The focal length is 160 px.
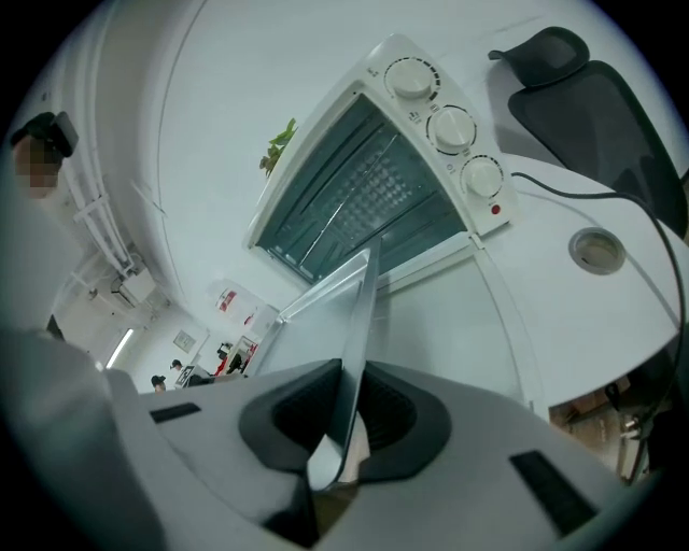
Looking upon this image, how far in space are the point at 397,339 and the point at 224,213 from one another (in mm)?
1068

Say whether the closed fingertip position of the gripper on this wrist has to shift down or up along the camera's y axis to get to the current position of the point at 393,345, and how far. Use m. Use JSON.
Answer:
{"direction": "down", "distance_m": 0.040}

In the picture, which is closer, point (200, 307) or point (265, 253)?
point (265, 253)

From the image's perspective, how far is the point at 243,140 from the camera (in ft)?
1.60

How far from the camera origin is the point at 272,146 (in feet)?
0.85

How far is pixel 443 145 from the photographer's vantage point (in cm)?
12.6

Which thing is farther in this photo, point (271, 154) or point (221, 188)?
point (221, 188)

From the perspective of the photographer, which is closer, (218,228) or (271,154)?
(271,154)

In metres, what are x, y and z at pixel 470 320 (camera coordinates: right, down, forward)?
(0.136, 0.046, 0.148)

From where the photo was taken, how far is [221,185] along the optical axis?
0.66m

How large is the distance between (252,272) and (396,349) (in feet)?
3.88

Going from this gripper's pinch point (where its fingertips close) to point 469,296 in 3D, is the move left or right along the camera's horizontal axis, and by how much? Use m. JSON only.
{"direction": "right", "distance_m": 0.154}

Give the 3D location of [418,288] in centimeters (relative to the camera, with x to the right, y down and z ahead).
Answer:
(10.9, 1.6, 23.3)

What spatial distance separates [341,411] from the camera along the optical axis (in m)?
0.09

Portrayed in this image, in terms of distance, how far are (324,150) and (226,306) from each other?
1.41 m

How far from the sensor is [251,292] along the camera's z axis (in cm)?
132.2

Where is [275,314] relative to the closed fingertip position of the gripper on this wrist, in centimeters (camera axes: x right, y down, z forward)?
(-61.5, 27.2, 125.1)

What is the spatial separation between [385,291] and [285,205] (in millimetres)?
232

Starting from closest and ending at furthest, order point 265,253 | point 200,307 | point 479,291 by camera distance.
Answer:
point 479,291
point 265,253
point 200,307

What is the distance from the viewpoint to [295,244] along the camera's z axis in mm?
383

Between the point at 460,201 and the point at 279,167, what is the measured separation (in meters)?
0.23

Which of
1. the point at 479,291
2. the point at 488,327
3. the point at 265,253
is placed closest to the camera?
the point at 488,327

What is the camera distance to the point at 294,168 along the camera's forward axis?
0.616 ft

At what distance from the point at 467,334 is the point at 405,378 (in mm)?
120

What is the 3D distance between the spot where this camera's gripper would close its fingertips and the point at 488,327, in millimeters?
152

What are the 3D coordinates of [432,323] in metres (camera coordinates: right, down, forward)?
(0.108, 0.056, 0.185)

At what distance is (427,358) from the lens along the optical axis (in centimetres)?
16.1
